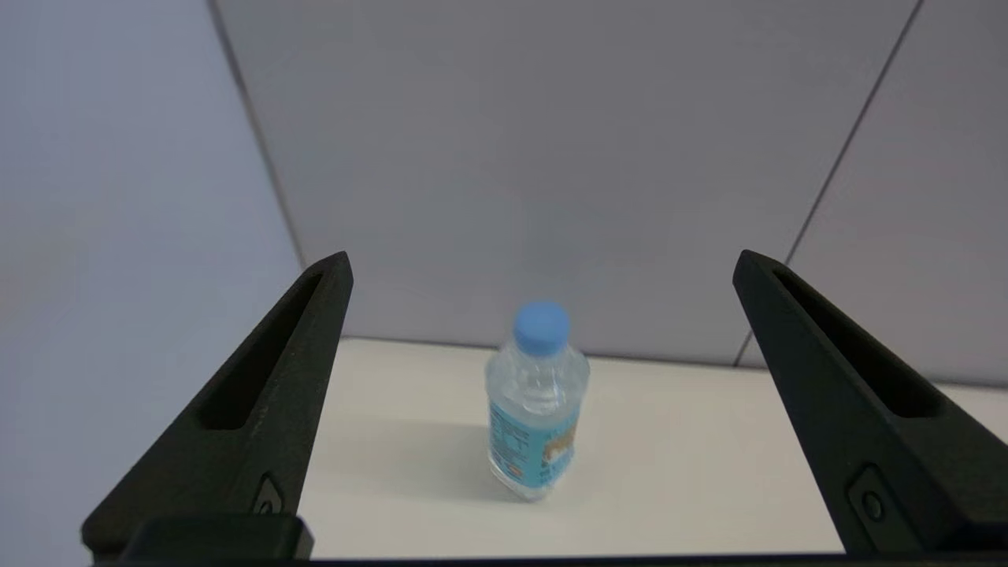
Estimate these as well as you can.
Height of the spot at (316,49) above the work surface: 0.279 meters
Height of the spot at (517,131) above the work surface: 0.229 meters
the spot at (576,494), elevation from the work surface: 0.000 meters
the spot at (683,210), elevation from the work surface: 0.174 meters
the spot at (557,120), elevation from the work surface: 0.239 meters
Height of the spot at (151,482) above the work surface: 0.333 meters
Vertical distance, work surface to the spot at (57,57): 0.307 meters
